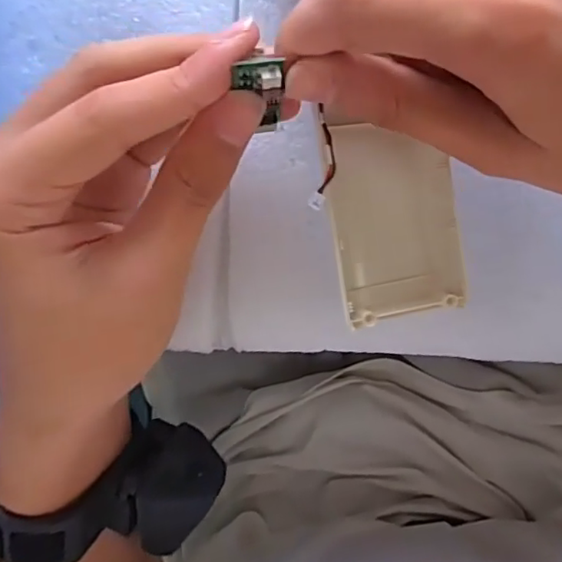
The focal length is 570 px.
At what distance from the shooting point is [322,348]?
0.773 ft

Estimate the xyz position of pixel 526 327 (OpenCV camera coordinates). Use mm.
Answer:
(103, 18, 225)

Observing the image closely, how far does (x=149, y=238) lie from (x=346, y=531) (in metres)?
0.240

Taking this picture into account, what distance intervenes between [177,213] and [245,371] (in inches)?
9.79

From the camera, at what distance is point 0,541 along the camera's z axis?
24.7 cm

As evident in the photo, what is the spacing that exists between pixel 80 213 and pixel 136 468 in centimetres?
11.6

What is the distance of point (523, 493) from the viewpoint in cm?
36.8

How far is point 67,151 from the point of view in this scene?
0.503 ft

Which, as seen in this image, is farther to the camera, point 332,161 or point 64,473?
point 64,473

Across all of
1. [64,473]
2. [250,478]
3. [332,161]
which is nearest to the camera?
[332,161]

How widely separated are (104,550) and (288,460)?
114 millimetres

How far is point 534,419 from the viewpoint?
375 millimetres

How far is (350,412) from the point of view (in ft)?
1.225

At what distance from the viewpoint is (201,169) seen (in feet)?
0.548

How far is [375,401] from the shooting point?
0.373 meters

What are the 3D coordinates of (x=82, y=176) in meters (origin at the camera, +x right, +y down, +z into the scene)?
(-0.051, -0.029, 0.159)

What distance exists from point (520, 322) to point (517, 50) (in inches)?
5.48

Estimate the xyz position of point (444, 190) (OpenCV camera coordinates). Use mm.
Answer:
(55, -31, 179)

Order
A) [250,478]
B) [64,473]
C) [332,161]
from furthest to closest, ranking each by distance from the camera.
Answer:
[250,478], [64,473], [332,161]

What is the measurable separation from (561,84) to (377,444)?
0.294m

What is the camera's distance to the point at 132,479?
0.847ft

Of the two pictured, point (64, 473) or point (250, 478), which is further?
point (250, 478)
